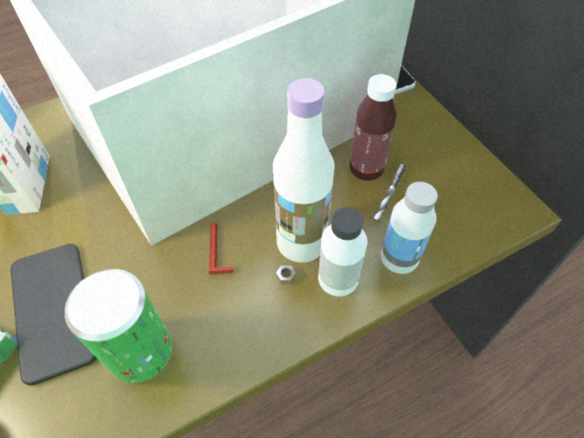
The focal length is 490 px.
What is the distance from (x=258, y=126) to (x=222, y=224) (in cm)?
13.2

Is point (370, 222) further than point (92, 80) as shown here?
No

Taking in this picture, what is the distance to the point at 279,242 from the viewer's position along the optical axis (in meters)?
0.567

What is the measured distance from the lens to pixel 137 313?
0.410 metres

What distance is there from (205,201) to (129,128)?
16.1cm

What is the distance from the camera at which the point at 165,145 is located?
0.490m

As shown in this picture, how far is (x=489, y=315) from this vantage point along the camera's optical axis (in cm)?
99.7

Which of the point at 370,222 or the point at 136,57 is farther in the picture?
the point at 136,57

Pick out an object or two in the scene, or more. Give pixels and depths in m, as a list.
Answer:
- bottle (303, 175): 0.453 m
- can (119, 325): 0.402 m

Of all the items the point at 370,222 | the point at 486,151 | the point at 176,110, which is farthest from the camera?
the point at 486,151

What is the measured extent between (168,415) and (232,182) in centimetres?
26.8

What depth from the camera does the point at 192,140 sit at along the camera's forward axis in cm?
50.8

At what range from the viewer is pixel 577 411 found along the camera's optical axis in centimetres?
106.0

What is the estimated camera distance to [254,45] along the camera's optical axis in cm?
46.8

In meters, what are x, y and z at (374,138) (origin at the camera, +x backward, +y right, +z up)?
(-0.580, 0.098, 0.096)

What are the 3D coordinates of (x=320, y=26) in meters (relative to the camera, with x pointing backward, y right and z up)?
(-0.503, 0.030, 0.198)

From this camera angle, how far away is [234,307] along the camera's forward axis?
21.37 inches

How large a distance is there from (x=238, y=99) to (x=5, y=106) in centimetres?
27.5
